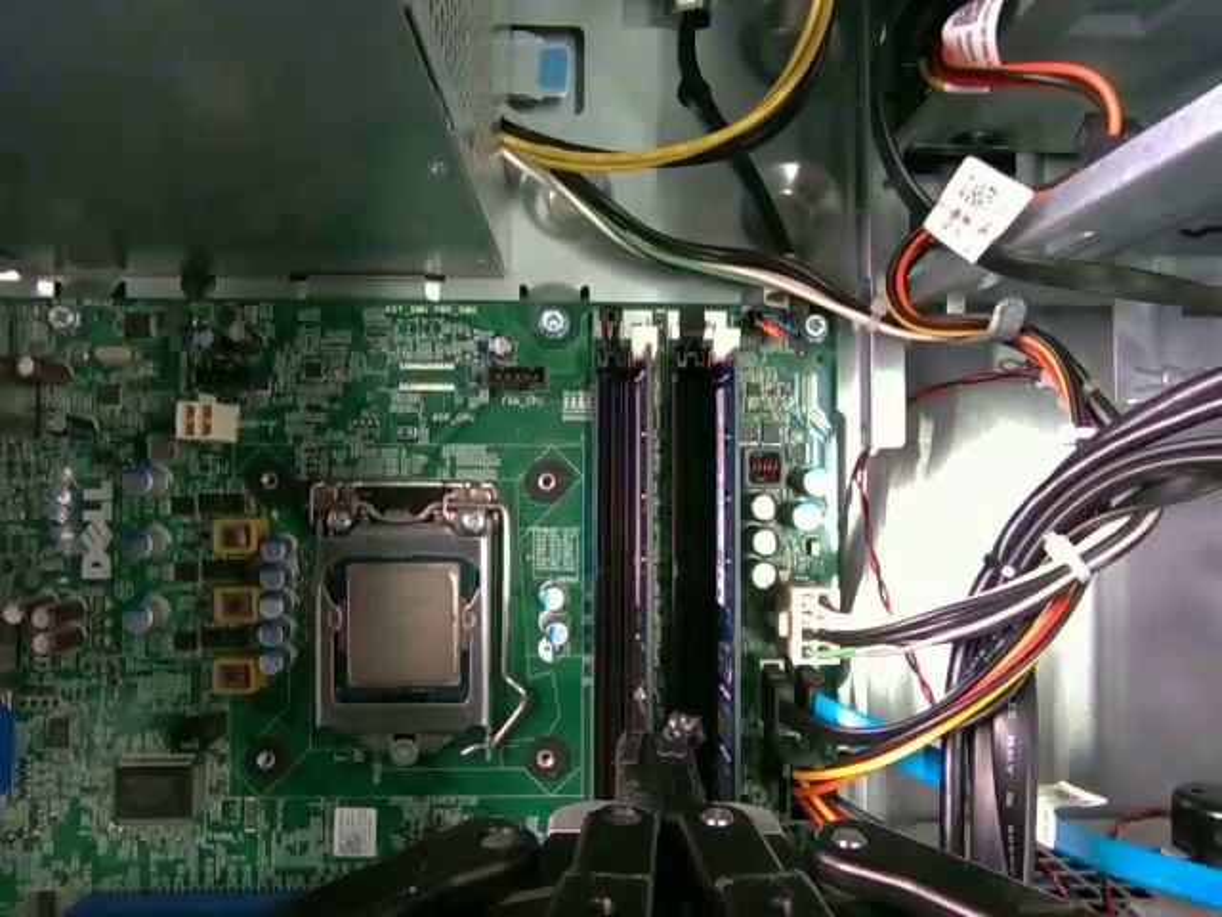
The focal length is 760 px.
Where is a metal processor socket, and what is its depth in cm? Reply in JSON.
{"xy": [405, 633], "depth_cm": 19.9}
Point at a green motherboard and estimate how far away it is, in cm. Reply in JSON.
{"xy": [174, 480], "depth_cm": 20.4}
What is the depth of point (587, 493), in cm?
20.8
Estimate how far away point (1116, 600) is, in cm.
22.9
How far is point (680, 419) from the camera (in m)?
0.201
